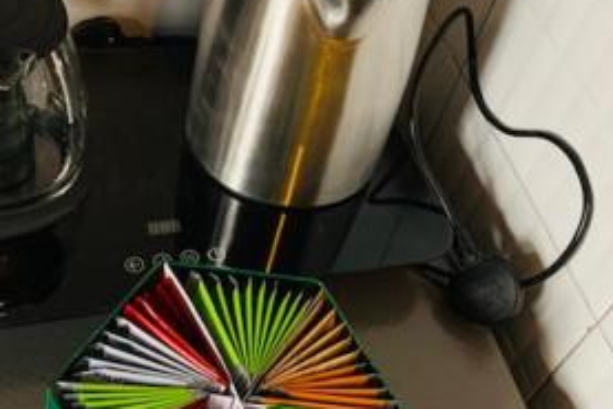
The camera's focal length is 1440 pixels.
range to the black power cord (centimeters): 97.4
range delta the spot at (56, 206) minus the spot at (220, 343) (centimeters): 12.5
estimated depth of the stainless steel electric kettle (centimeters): 83.9
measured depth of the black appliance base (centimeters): 89.9
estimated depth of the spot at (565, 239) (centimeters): 92.5
